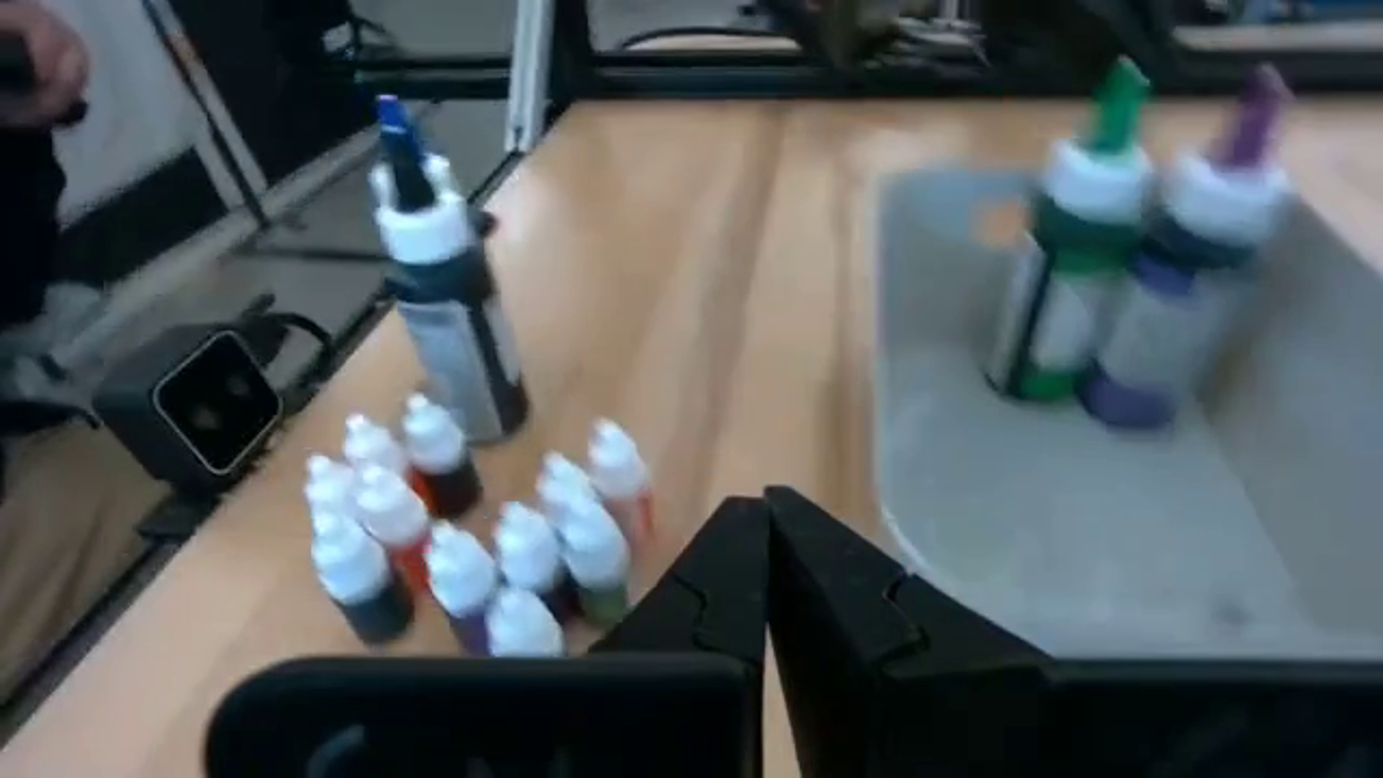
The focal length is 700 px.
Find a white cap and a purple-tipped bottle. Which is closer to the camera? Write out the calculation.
White cap: pixel (521, 623), depth ≈ 17.4 cm
Purple-tipped bottle: pixel (1213, 227), depth ≈ 21.0 cm
Comparison: 17.4 < 21.0
Answer: white cap
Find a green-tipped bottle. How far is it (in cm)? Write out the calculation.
Pixel: (1096, 180)
Edges: (1027, 397), (1136, 69)
Apparent size = √((1136 - 1027)² + (397 - 69)²) = 346 px
Real size ≈ 11.6 cm
Distance from the camera = focal length · real size / apparent size = 700 · 11.6 / 346 = 23.5 cm
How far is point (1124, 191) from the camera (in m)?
0.22
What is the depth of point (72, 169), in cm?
182.0
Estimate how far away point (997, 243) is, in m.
0.27
